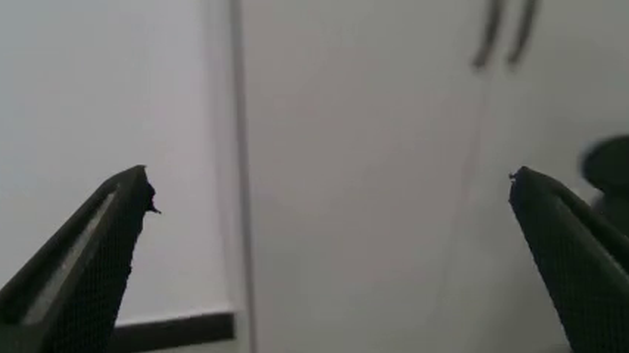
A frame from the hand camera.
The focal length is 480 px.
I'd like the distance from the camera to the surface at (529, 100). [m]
Estimated at 0.447 metres.
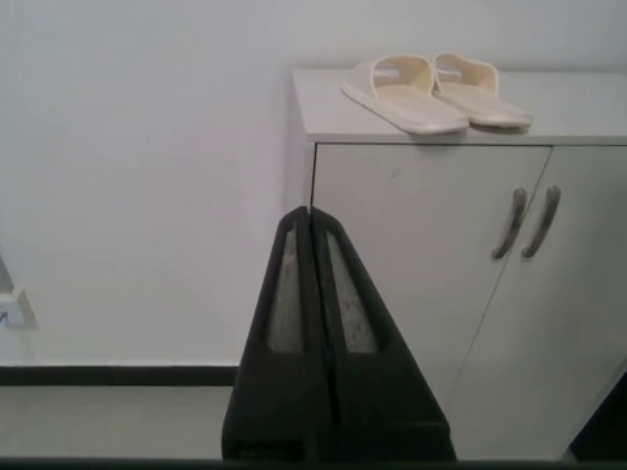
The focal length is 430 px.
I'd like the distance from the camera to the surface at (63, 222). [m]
Estimated at 0.644 metres.
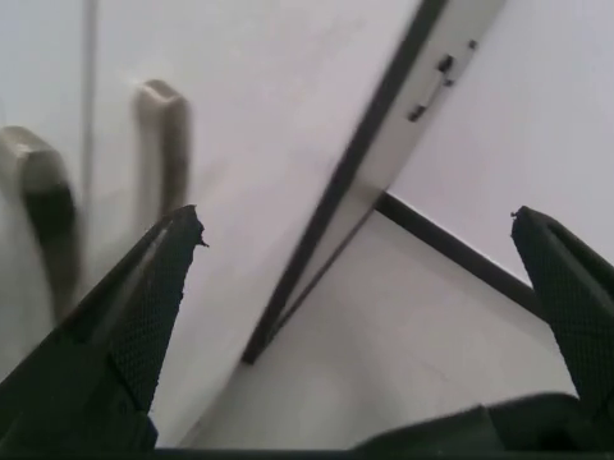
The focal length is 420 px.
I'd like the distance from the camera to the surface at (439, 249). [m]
Estimated at 1.260 metres.
